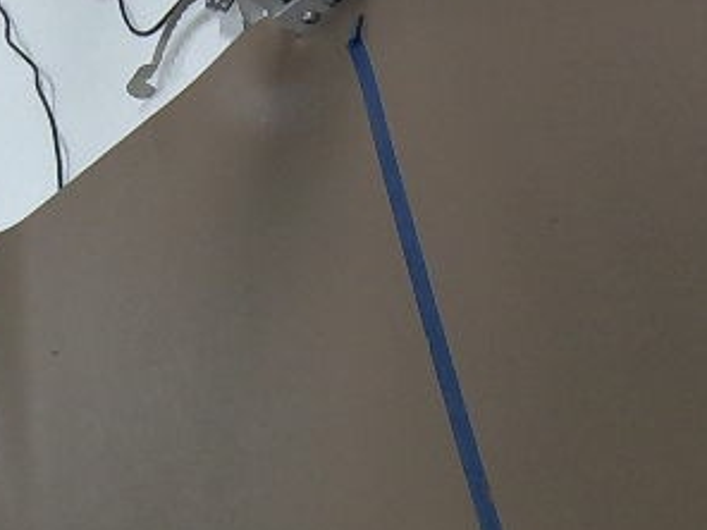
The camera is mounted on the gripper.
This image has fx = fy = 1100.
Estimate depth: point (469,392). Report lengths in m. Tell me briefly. The z-distance from the camera to point (469,392) is 0.494m.
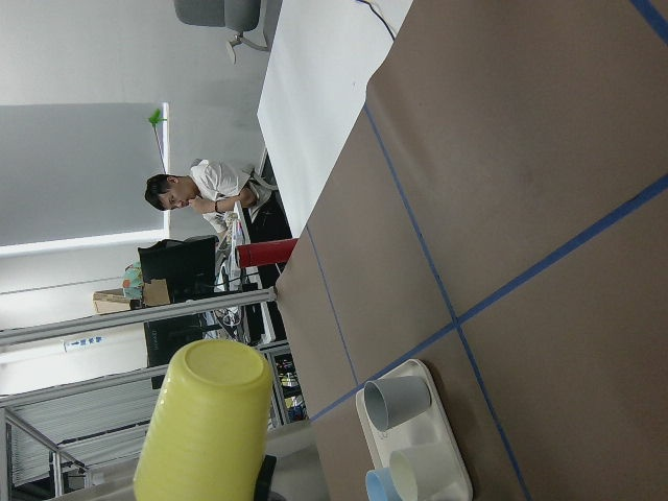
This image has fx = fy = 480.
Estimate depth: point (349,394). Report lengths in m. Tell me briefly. The z-distance from the camera to point (349,394) is 1.051m.
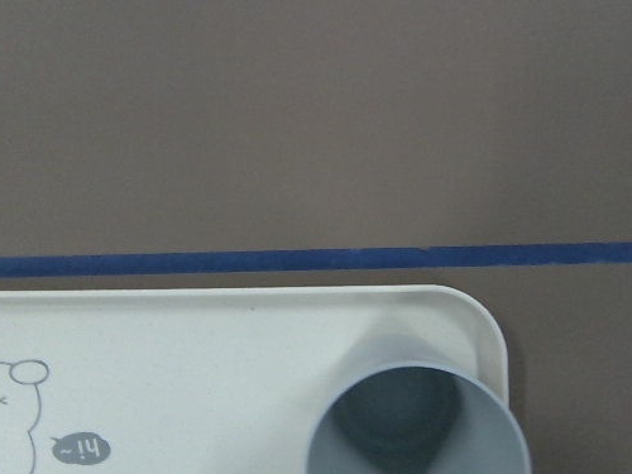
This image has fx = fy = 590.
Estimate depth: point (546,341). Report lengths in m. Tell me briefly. The z-distance from the camera to point (546,341) is 0.282m.
